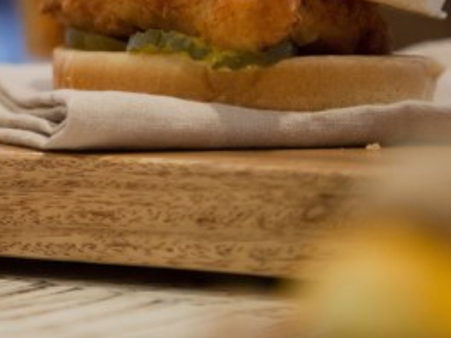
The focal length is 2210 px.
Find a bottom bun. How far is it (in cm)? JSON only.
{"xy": [256, 81], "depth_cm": 56.9}
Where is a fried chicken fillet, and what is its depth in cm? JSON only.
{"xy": [210, 7], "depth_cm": 56.4}
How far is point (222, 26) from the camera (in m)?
0.558
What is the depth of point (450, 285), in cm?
36.7
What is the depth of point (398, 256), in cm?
37.3
